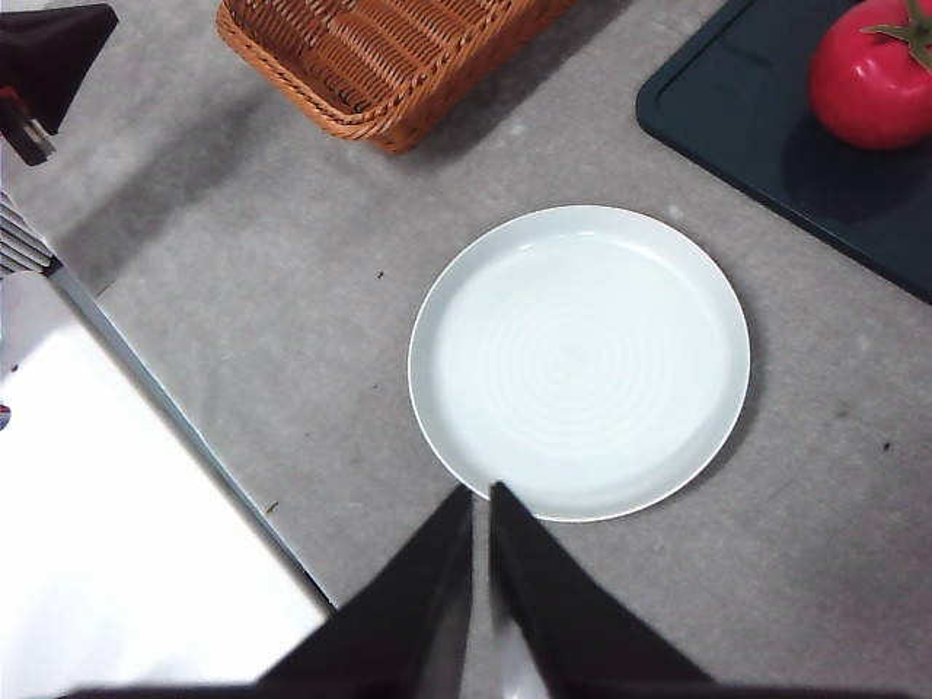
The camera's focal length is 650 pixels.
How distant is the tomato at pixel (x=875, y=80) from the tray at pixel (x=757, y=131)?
~75 mm
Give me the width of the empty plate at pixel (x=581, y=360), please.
~186 mm
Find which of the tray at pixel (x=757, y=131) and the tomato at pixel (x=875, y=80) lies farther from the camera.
The tray
